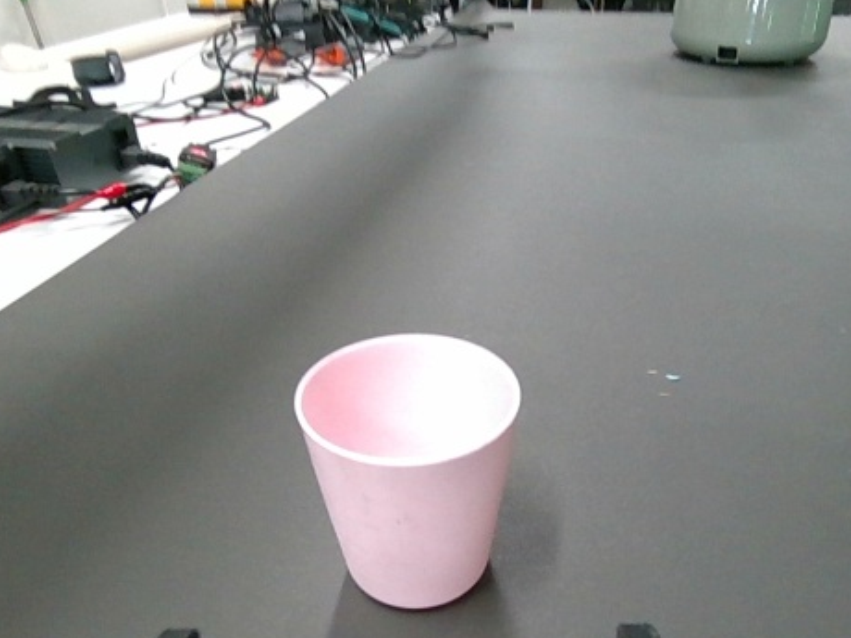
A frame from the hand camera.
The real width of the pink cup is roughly 6.6 cm.
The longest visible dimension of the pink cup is 9.8 cm.
